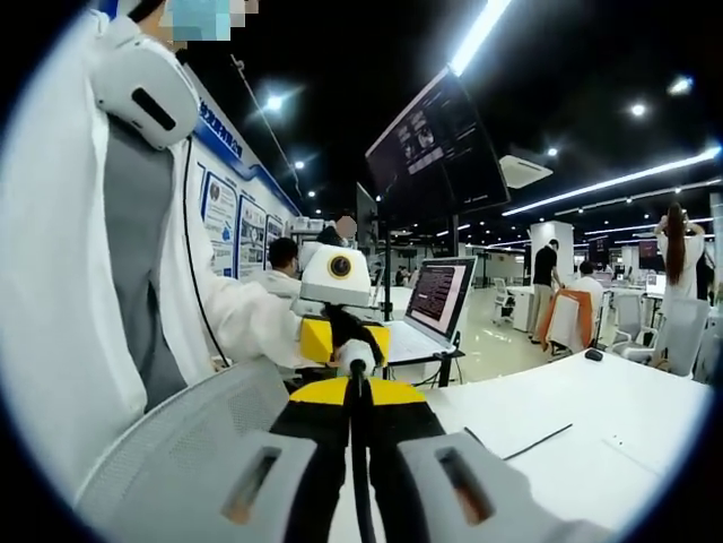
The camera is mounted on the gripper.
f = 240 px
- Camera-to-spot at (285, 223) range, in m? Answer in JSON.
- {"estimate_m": 3.86}
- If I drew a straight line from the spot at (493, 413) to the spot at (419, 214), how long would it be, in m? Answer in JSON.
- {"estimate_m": 0.62}
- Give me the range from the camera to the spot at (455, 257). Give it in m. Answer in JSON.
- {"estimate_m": 0.65}
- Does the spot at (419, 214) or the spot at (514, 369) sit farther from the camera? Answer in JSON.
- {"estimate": "spot at (514, 369)"}
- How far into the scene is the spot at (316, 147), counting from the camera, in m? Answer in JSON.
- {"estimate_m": 2.96}
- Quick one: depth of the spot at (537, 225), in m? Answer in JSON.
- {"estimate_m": 4.51}
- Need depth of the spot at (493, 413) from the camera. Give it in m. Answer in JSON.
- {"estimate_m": 0.45}
